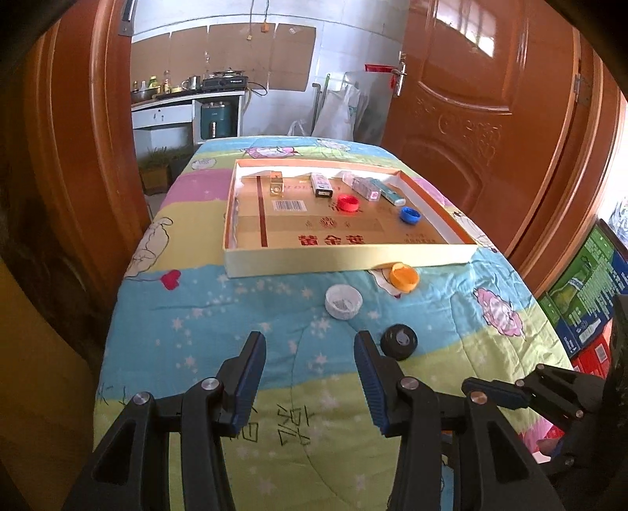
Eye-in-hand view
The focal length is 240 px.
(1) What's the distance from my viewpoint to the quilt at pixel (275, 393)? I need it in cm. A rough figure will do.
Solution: 14
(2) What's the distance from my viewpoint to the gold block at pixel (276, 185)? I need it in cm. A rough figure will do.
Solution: 31
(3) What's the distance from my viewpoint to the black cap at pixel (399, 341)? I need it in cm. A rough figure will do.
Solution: 18
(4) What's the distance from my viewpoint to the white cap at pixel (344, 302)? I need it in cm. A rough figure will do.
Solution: 20
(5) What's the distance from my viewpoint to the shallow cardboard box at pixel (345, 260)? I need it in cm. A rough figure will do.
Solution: 22
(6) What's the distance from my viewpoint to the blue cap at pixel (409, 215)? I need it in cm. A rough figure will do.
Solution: 31
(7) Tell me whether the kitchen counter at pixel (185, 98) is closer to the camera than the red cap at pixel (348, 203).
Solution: no
